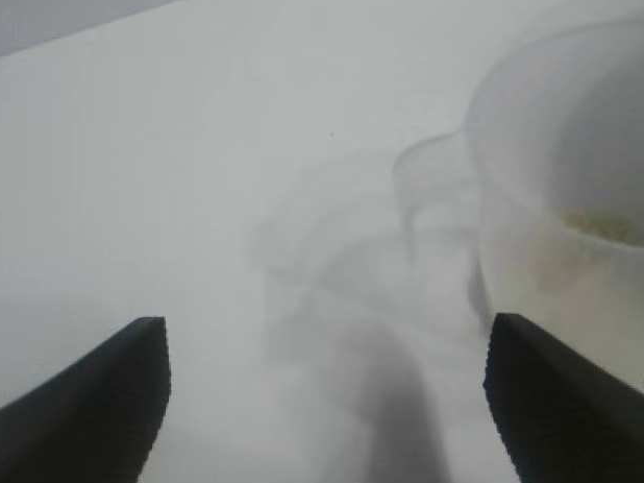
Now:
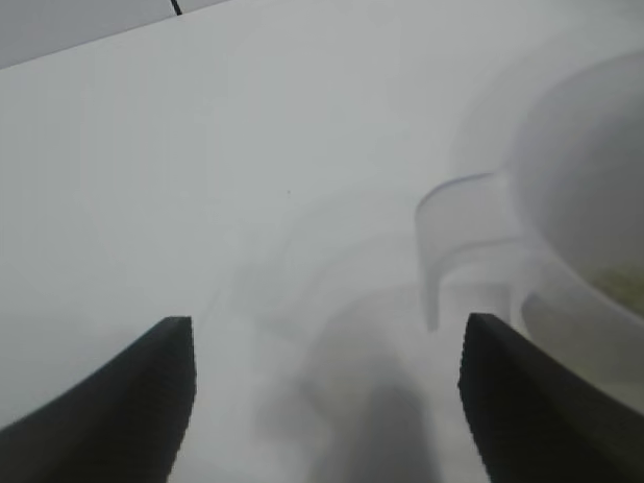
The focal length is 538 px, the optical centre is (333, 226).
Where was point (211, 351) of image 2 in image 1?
[268, 260]
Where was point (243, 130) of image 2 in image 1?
[285, 78]
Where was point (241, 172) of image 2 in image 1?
[286, 115]
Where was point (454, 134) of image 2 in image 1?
[480, 76]
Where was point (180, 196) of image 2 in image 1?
[232, 136]
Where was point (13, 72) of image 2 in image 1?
[69, 32]
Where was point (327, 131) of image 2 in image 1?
[363, 77]
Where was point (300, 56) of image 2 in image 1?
[335, 11]
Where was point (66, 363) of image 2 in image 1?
[144, 273]
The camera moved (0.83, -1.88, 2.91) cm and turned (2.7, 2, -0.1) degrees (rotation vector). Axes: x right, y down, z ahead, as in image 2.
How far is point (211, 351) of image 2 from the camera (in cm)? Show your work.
Same point in image 1: (268, 260)
Lens distortion: small
Corrected for the turn = (268, 260) rotated by (-2.7, -2, 0.1) degrees = (248, 286)
Disparity in y = 286 - 351 = -65 px
Pixels from centre = 286 - 226 = 60 px
Depth = (focal length * move down - pixels from centre * move ahead) / disparity = (538 * (-1.88) - 60 * 2.91) / (-65) = (-1011.44 - 174.6) / (-65) = -1186.04 / (-65) = 18.2 cm
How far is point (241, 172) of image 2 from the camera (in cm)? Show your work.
Same point in image 1: (286, 115)
Lens distortion: small
Corrected for the turn = (286, 115) rotated by (-2.7, -2, 0.1) degrees = (268, 141)
Disparity in y = 141 - 172 = -31 px
Pixels from centre = 141 - 226 = -85 px
Depth = (focal length * move down - pixels from centre * move ahead) / disparity = (538 * (-1.88) - (-85) * 2.91) / (-31) = (-1011.44 - (-247.35)) / (-31) = -764.09 / (-31) = 24.6 cm
